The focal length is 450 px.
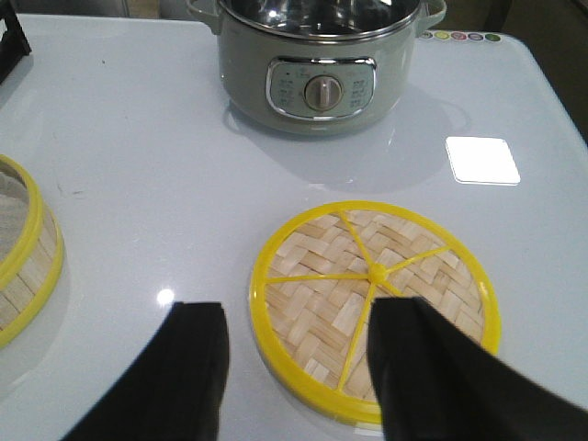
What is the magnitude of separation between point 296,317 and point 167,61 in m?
0.48

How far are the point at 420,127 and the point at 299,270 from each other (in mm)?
301

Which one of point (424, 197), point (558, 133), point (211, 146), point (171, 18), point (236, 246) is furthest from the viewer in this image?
point (171, 18)

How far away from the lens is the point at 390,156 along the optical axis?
564mm

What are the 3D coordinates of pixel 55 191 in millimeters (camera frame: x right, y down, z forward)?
(-261, -20, 505)

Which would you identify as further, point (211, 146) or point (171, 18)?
point (171, 18)

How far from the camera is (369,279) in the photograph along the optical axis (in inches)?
15.57

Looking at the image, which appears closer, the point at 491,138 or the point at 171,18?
the point at 491,138

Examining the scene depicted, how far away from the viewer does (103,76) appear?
0.66 m

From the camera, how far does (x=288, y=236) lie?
1.473 ft

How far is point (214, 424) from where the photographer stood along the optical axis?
0.09 meters

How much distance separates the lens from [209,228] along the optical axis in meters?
0.48

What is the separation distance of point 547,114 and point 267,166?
40.0 centimetres

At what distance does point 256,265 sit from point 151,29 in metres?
0.51

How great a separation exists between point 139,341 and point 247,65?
1.024ft

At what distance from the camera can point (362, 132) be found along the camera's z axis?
59.3 cm

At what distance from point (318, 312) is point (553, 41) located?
4.388ft

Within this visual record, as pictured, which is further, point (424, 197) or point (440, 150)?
point (440, 150)

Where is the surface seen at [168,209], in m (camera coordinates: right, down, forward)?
(-0.133, 0.000, 0.493)

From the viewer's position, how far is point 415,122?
0.61 meters

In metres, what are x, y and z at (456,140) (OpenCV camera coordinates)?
(0.214, -0.090, 0.589)

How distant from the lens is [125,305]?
41.6 cm

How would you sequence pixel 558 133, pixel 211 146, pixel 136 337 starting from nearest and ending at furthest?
1. pixel 136 337
2. pixel 211 146
3. pixel 558 133
